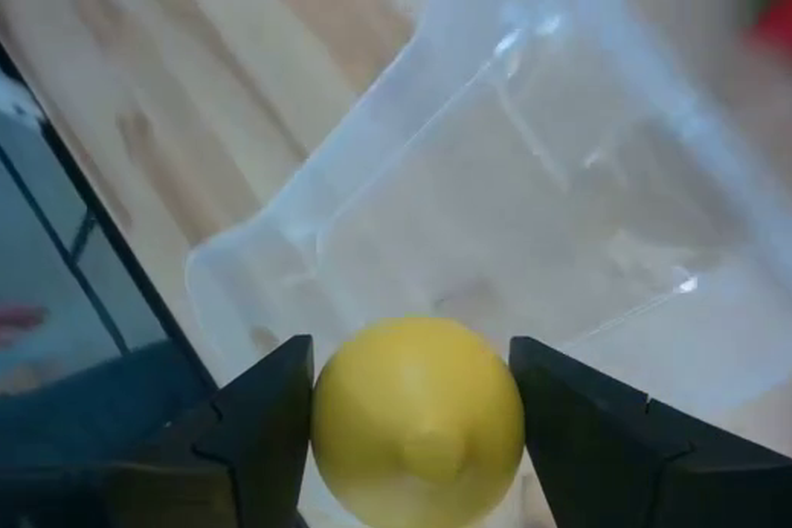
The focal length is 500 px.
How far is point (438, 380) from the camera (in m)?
0.087
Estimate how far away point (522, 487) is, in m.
0.255
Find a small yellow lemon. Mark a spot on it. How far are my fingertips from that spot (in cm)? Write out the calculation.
Where the fingertips would meet: at (427, 358), depth ≈ 10.9 cm
Small yellow lemon: at (418, 424), depth ≈ 8.3 cm
Ahead = object depth - fingertip depth = 8.3 - 10.9 = -2.6 cm
Right of the fingertips ≈ -0.4 cm
Down from the fingertips ≈ 0.7 cm
Total distance = sqrt(ahead^2 + right^2 + down^2) = sqrt((-2.6)^2 + (-0.4)^2 + 0.7^2) = 2.7 cm
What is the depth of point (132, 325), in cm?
42.2
